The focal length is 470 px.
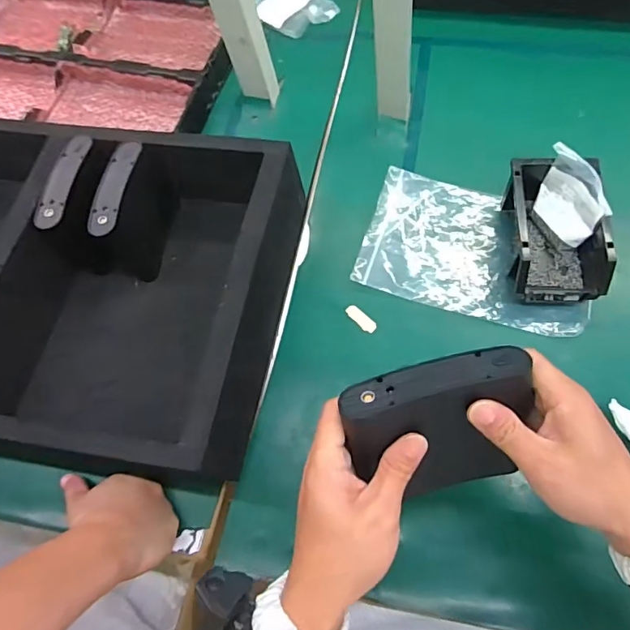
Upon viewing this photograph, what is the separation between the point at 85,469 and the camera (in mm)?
533

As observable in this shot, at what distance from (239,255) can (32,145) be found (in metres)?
0.34

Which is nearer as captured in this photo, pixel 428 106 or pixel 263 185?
pixel 263 185

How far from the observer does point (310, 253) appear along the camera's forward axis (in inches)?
23.87

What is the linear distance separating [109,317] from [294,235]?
249mm

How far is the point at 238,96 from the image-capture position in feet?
2.39

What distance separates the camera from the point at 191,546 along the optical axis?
499mm

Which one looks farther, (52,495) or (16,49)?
(16,49)

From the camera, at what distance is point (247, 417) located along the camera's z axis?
0.53m

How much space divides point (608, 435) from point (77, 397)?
539 millimetres

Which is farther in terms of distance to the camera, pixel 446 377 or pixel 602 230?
pixel 602 230

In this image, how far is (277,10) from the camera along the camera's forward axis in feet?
2.59

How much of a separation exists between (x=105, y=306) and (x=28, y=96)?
0.42 meters

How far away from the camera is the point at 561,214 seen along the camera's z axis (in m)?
0.54

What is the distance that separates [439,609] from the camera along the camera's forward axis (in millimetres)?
441

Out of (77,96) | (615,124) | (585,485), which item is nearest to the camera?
(585,485)

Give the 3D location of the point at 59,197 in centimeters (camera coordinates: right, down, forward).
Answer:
(-27.6, -12.9, 55.1)

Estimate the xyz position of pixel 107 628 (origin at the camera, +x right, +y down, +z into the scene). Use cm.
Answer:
(-32.9, 50.5, 79.4)

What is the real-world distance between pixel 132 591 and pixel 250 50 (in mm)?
862

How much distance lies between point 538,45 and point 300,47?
0.37 metres

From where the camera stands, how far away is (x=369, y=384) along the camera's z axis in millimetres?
307

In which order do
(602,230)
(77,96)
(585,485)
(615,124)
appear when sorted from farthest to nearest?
1. (77,96)
2. (615,124)
3. (602,230)
4. (585,485)

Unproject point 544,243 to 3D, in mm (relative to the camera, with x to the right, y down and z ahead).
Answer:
(286, -89, 564)
